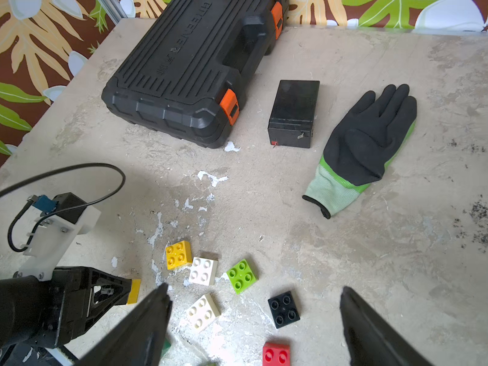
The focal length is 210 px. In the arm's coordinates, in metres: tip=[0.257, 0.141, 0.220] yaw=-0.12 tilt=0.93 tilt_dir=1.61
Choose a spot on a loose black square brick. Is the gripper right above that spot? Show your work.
Loose black square brick: at (284, 309)
Going straight down, the gripper lands at: (282, 293)
Error right in the image ≈ 0.001 m
Error up in the image ≈ -0.017 m
Image right, in the arm's axes = (cos(yaw), sin(yaw)) = (cos(-0.12), sin(-0.12)) = (0.993, -0.120)
Image up, in the arm's axes = (-sin(yaw), cos(yaw)) = (0.120, 0.993)
Move = error right · image right + error up · image up = 0.001 · (0.993, -0.120) + (-0.017) · (0.120, 0.993) = (-0.001, -0.017) m
Target = tip + move = (0.257, 0.141) + (-0.001, -0.017) = (0.256, 0.124) m
Length of the move = √((-0.001)² + (-0.017)²) = 0.017 m
Lined up (within 0.02 m)? 0.017 < 0.02, so yes
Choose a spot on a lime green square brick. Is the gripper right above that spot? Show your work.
Lime green square brick: at (242, 275)
Going straight down, the gripper lands at: (282, 293)
Error right in the image ≈ -0.054 m
Error up in the image ≈ 0.019 m
Image right, in the arm's axes = (cos(yaw), sin(yaw)) = (cos(-0.12), sin(-0.12)) = (0.993, -0.120)
Image up, in the arm's axes = (-sin(yaw), cos(yaw)) = (0.120, 0.993)
Move = error right · image right + error up · image up = -0.054 · (0.993, -0.120) + 0.019 · (0.120, 0.993) = (-0.051, 0.025) m
Target = tip + move = (0.257, 0.141) + (-0.051, 0.025) = (0.206, 0.166) m
Length of the move = √((-0.051)² + 0.025²) = 0.057 m
Lined up (within 0.02 m)? 0.057 ≥ 0.02, so no
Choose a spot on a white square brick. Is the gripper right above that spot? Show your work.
White square brick: at (202, 270)
Going straight down, the gripper lands at: (282, 293)
Error right in the image ≈ -0.112 m
Error up in the image ≈ 0.026 m
Image right, in the arm's axes = (cos(yaw), sin(yaw)) = (cos(-0.12), sin(-0.12)) = (0.993, -0.120)
Image up, in the arm's axes = (-sin(yaw), cos(yaw)) = (0.120, 0.993)
Move = error right · image right + error up · image up = -0.112 · (0.993, -0.120) + 0.026 · (0.120, 0.993) = (-0.108, 0.039) m
Target = tip + move = (0.257, 0.141) + (-0.108, 0.039) = (0.149, 0.180) m
Length of the move = √((-0.108)² + 0.039²) = 0.115 m
Lined up (within 0.02 m)? 0.115 ≥ 0.02, so no
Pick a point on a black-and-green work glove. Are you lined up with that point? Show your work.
Black-and-green work glove: at (367, 140)
Going straight down, the gripper lands at: (282, 293)
Error right in the image ≈ 0.141 m
Error up in the image ≈ 0.195 m
Image right, in the arm's axes = (cos(yaw), sin(yaw)) = (cos(-0.12), sin(-0.12)) = (0.993, -0.120)
Image up, in the arm's axes = (-sin(yaw), cos(yaw)) = (0.120, 0.993)
Move = error right · image right + error up · image up = 0.141 · (0.993, -0.120) + 0.195 · (0.120, 0.993) = (0.163, 0.177) m
Target = tip + move = (0.257, 0.141) + (0.163, 0.177) = (0.420, 0.318) m
Length of the move = √(0.163² + 0.177²) = 0.241 m
Lined up (within 0.02 m)? 0.241 ≥ 0.02, so no
